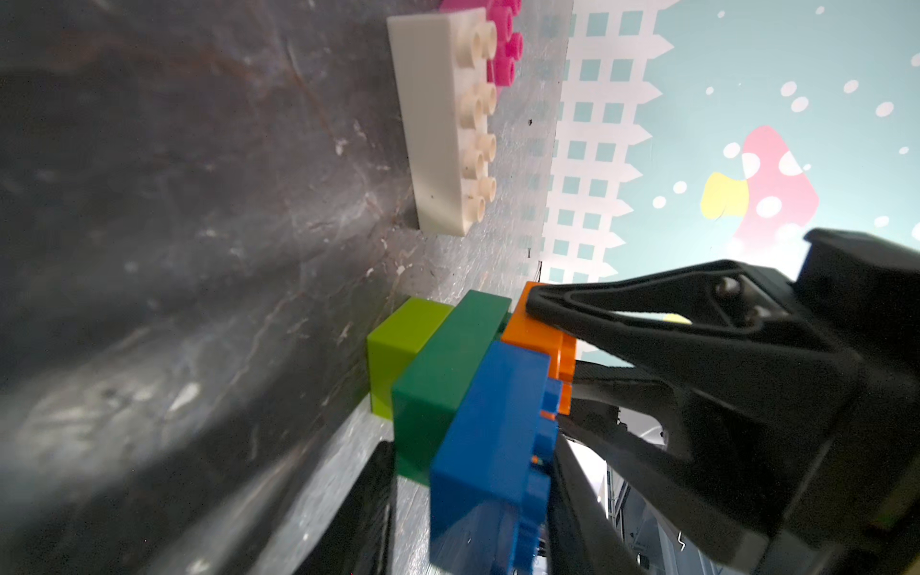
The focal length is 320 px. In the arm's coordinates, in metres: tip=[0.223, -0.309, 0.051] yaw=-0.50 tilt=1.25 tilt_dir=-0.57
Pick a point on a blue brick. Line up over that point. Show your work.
Blue brick: at (490, 489)
Spot straight below the gripper: (353, 423)
Offset right in the image ~ -0.015 m, ignoring height (the point only appears right of the landing spot because of the viewpoint)
Offset up in the image ~ 0.019 m, ignoring height (the point only appears below the landing spot because of the viewpoint)
Image right, in the arm's axes = (cos(yaw), sin(yaw)) = (cos(-0.50), sin(-0.50)) = (0.878, -0.479)
Image up, in the arm's axes = (-sin(yaw), cos(yaw)) = (0.479, 0.878)
Move = offset right * image right + offset up * image up = -0.015 * (0.878, -0.479) + 0.019 * (0.479, 0.878) = (-0.004, 0.024) m
Target = tip + move = (0.223, -0.309) + (-0.004, 0.024) = (0.219, -0.285) m
Distance to move = sqrt((-0.004)**2 + 0.024**2) = 0.024 m
Already lined up (within 0.02 m)? 0.024 >= 0.02, so no
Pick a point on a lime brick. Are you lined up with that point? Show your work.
Lime brick: at (397, 340)
Spot straight below the gripper: (353, 423)
Offset right in the image ~ 0.017 m
Offset up in the image ~ 0.023 m
Image right, in the arm's axes = (cos(yaw), sin(yaw)) = (cos(-0.50), sin(-0.50)) = (0.878, -0.479)
Image up, in the arm's axes = (-sin(yaw), cos(yaw)) = (0.479, 0.878)
Move = offset right * image right + offset up * image up = 0.017 * (0.878, -0.479) + 0.023 * (0.479, 0.878) = (0.026, 0.012) m
Target = tip + move = (0.223, -0.309) + (0.026, 0.012) = (0.249, -0.297) m
Distance to move = sqrt(0.026**2 + 0.012**2) = 0.029 m
Lined up (within 0.02 m)? 0.029 >= 0.02, so no
